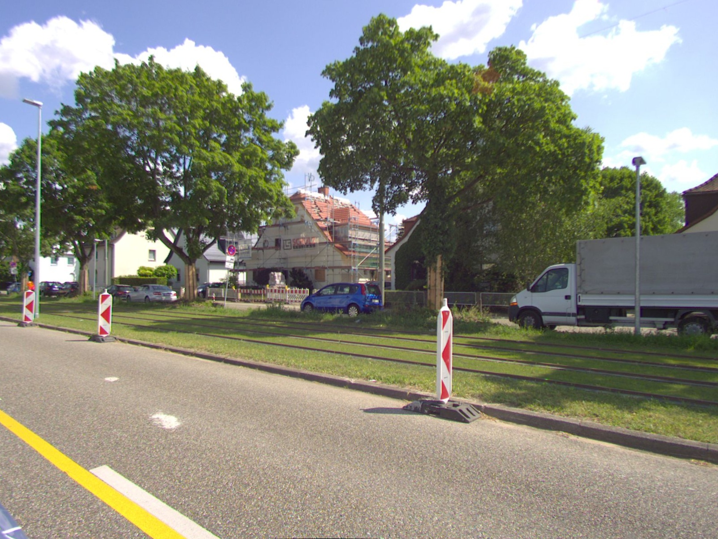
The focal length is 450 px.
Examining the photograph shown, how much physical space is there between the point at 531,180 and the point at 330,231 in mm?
23763

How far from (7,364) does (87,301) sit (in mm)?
28087

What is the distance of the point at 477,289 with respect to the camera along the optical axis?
25760 mm

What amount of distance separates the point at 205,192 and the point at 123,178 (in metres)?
4.84

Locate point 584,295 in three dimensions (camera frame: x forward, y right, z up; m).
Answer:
(13.57, 6.58, -0.74)

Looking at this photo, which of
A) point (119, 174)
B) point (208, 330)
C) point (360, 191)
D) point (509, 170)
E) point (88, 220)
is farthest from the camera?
point (88, 220)

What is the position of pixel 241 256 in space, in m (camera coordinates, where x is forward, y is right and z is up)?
(43.78, -11.73, 1.28)

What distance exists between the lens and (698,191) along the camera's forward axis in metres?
24.6

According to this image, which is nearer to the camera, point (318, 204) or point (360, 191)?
point (360, 191)

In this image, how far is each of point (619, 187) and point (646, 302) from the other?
31.4 meters

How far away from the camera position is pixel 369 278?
40.4 m

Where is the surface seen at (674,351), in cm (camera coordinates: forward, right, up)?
(1022, 684, -174)

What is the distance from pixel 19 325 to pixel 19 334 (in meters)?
3.05

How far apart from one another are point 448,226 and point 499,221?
33.4ft

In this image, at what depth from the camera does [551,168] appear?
15.2 metres

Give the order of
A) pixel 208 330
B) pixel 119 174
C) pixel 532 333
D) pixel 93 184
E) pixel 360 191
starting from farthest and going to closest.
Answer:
pixel 93 184
pixel 119 174
pixel 360 191
pixel 208 330
pixel 532 333

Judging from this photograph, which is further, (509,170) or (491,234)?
(491,234)

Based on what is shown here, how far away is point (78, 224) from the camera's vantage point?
34.0 metres

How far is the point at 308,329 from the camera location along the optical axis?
15.0 metres

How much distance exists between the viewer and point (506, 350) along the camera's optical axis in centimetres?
1042

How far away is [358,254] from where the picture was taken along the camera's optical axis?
128ft

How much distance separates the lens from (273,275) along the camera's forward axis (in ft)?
119

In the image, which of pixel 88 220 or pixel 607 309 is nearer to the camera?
pixel 607 309
